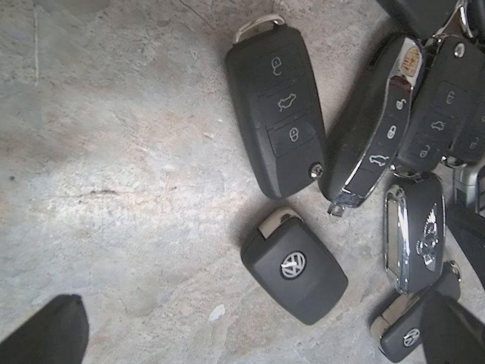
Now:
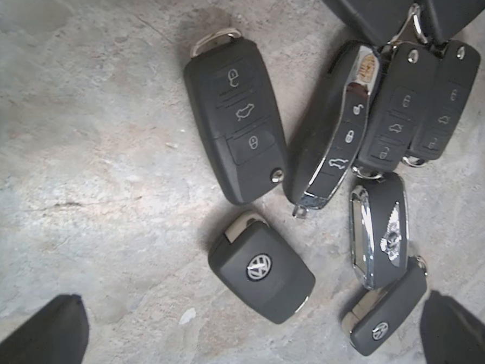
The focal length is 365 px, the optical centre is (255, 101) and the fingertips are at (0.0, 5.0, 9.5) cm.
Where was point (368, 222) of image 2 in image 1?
[404, 223]
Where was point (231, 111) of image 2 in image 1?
[273, 100]
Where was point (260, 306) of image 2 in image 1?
[291, 306]
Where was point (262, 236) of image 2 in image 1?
[298, 233]
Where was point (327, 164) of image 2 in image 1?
[367, 160]
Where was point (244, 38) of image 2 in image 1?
[287, 25]
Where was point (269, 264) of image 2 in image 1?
[304, 263]
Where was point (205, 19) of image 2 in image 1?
[248, 5]
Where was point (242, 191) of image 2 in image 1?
[280, 185]
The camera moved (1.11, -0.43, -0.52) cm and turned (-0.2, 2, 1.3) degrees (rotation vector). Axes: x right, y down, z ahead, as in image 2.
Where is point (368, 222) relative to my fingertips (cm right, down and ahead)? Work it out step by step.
In image 1: (404, 223)
Lens distortion: small
Without the rotation = (404, 223) rotated by (0.2, -2, -1.3) degrees = (392, 217)
Parallax in x = 392 - 368 = 24 px
Pixels from centre = 392 - 255 = 137 px
Depth = (focal length · move right - pixels from centre · move ahead) / parallax = (365 · 1.11 - 137 · (-0.52)) / 24 = (405.15 - (-71.24)) / 24 = 476.39 / 24 = 19.8 cm
Right of the camera ≈ 6.2 cm
Down from the camera ≈ 6.1 cm
Offset = (right, down, depth) - fingertips = (6.2, 6.1, 19.8) - (0.0, 5.0, 9.5) = (6.2, 1.1, 10.3) cm
Is that point where the fingertips would close? no
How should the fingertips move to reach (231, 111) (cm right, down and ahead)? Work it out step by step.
In image 1: (273, 100)
Lens distortion: small
Without the rotation = (273, 100) rotated by (0.2, -2, -1.3) degrees = (260, 98)
Parallax in x = 260 - 231 = 29 px
Pixels from centre = 260 - 255 = 5 px
Depth = (focal length · move right - pixels from centre · move ahead) / parallax = (365 · 1.11 - 5 · (-0.52)) / 29 = (405.15 - (-2.6)) / 29 = 407.75 / 29 = 14.1 cm
Right of the camera = (x - centre x) · depth / focal length = (231 - 255) · 14.1 / 365 = -0.9 cm
Down from the camera = (y - centre y) · depth / focal length = (111 - 101) · 14.1 / 365 = 0.4 cm
Offset = (right, down, depth) - fingertips = (-0.9, 0.4, 14.1) - (0.0, 5.0, 9.5) = (-0.9, -4.6, 4.6) cm
Is that point where the fingertips would close? no
